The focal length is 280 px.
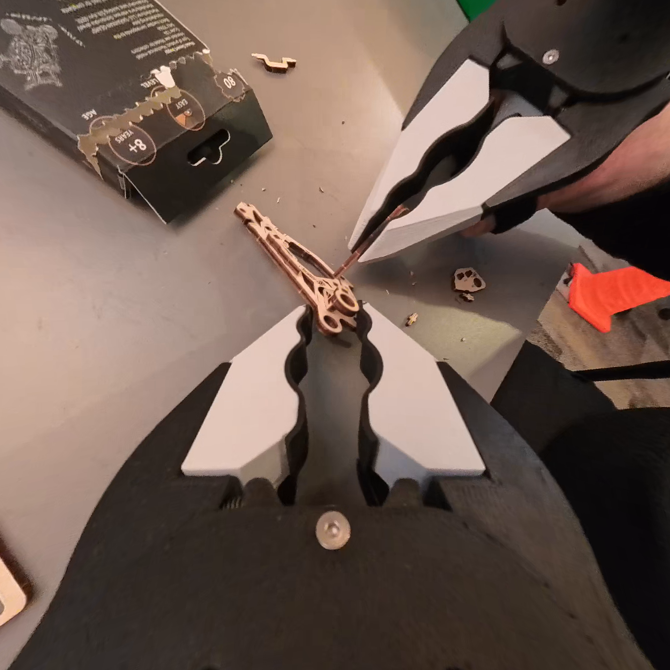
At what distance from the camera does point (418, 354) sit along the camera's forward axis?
0.10 m

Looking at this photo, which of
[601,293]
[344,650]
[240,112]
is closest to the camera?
[344,650]

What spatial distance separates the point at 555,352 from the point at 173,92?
1.67 metres

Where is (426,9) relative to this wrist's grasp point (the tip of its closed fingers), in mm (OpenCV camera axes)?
(96, -326, 144)

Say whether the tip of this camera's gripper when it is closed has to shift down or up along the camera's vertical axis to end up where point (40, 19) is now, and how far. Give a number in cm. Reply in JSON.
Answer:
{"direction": "up", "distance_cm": 11.9}

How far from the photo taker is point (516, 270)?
0.25 m

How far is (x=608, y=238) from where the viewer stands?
8.36 inches

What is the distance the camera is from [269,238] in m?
0.15

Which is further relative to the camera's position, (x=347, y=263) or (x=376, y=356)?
(x=347, y=263)

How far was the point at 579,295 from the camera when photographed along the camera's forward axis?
145.1cm

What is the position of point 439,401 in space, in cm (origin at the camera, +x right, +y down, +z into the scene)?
(2.9, 1.9, 7.9)

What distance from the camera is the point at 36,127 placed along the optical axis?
123mm

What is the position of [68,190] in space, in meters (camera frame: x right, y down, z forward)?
(-0.127, -0.069, 0.134)

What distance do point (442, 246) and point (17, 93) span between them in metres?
0.24

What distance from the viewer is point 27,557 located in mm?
102

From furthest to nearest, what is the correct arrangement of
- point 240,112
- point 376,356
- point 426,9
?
point 426,9, point 240,112, point 376,356

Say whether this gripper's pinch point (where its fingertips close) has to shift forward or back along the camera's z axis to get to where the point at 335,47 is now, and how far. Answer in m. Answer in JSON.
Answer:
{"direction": "forward", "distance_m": 0.077}

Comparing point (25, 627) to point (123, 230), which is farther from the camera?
point (123, 230)

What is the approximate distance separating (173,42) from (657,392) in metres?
2.56

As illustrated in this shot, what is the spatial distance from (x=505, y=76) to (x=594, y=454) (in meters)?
0.24

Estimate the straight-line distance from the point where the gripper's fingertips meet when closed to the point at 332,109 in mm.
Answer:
165

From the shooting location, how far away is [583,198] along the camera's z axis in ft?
0.53

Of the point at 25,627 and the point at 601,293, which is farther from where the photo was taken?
the point at 601,293

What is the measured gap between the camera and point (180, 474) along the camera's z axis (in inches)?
2.44

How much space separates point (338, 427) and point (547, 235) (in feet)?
0.94

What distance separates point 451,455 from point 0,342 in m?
0.17

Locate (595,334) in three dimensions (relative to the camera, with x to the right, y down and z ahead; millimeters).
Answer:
(1399, -1, 1512)
